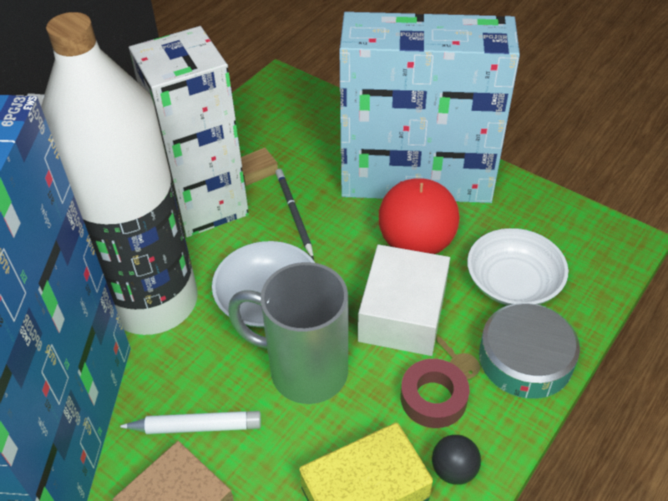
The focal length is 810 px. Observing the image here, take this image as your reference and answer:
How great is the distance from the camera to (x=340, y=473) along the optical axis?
0.630 meters

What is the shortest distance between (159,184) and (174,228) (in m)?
0.059

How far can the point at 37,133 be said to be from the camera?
53.2 cm

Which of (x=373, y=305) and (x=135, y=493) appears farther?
(x=373, y=305)

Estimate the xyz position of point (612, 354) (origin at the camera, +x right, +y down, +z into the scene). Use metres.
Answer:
(0.590, 0.220, 1.706)

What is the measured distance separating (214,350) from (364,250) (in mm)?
188

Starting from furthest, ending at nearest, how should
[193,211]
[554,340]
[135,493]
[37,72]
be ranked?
[37,72] → [193,211] → [554,340] → [135,493]

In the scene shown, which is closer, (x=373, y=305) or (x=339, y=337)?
(x=339, y=337)

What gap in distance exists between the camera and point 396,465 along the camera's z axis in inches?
24.94

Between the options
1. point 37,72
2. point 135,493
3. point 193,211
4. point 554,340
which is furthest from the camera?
point 37,72

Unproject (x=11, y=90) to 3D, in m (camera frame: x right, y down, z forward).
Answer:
(-0.409, -0.203, 1.022)

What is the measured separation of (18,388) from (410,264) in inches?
14.55

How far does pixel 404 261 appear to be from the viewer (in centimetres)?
75.8

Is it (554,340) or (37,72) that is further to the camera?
(37,72)

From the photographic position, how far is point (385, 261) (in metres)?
0.758

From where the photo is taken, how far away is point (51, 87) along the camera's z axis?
0.581 meters

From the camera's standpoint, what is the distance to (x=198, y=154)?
2.533 ft

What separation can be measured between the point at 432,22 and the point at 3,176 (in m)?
0.432

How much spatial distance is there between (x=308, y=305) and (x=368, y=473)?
0.525 feet

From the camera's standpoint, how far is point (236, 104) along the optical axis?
0.985m

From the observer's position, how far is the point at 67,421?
606 millimetres

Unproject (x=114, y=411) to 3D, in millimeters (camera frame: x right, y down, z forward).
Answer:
(-194, 142, 711)

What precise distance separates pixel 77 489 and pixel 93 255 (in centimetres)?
18.4
